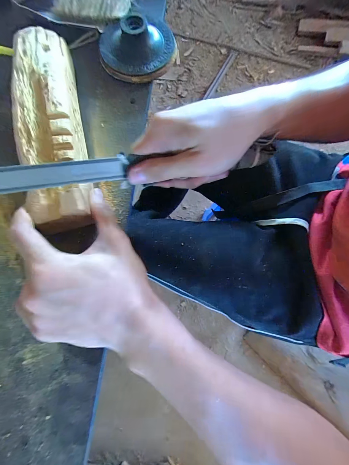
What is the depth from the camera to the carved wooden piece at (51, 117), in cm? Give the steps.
Edges: (32, 27), (65, 232)
Physical size parallel to the image plane ≈ 20.3 cm
Size in pixels = √((65 - 32)² + (232 - 27)²) = 208 px
Focal length ≈ 210 px
Depth = focal length × physical size / size in pixels = 210 × 20.3 / 208 = 20.5 cm
